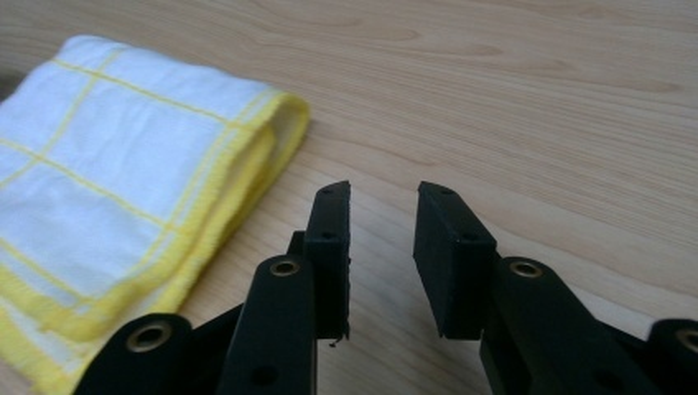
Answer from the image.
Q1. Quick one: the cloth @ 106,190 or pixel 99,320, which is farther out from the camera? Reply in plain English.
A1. Checking pixel 99,320 against the cloth @ 106,190, the farther from the camera turns out to be the cloth @ 106,190.

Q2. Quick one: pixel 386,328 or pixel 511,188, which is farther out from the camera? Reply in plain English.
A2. Checking pixel 511,188 against pixel 386,328, the farther from the camera turns out to be pixel 511,188.

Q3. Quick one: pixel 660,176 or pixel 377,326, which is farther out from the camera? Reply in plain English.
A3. Checking pixel 377,326 against pixel 660,176, the farther from the camera turns out to be pixel 660,176.

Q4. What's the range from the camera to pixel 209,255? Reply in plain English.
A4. Relative to the camera, pixel 209,255 sits at a depth of 133mm.

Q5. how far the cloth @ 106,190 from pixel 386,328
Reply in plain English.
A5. The cloth @ 106,190 and pixel 386,328 sit about 120mm from each other.

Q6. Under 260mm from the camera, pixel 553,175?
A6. yes

